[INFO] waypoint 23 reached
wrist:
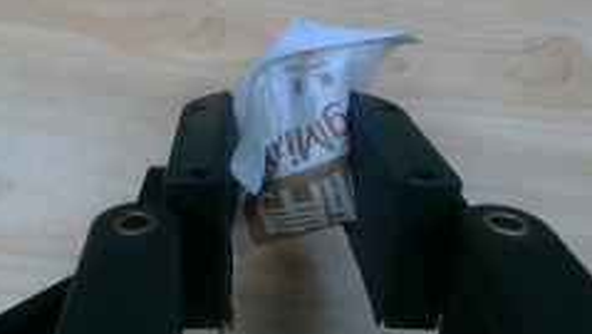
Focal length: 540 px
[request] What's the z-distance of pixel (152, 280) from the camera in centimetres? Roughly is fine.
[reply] 6 cm
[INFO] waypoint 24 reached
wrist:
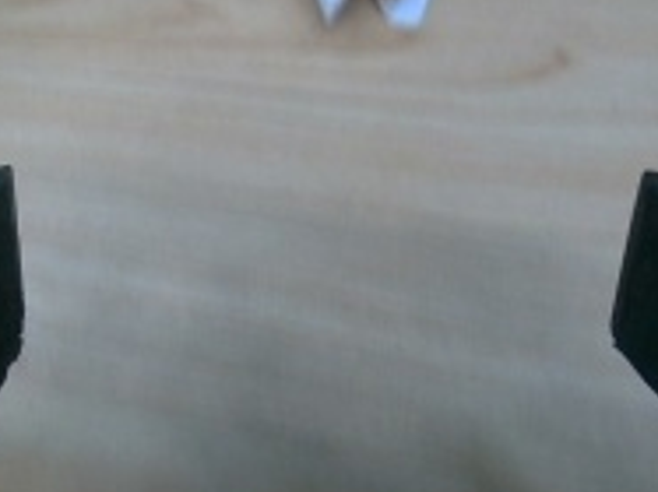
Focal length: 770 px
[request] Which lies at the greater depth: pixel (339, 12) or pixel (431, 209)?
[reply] pixel (339, 12)
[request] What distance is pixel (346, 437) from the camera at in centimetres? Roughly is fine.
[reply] 13 cm
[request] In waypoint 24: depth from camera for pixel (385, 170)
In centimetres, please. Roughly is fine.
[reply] 15 cm
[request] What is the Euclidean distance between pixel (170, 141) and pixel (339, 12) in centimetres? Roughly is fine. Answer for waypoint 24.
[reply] 5 cm
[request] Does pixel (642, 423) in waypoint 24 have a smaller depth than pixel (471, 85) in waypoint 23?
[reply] yes
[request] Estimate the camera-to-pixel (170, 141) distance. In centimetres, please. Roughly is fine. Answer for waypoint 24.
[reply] 15 cm
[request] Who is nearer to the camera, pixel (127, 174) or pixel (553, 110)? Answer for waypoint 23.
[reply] pixel (127, 174)
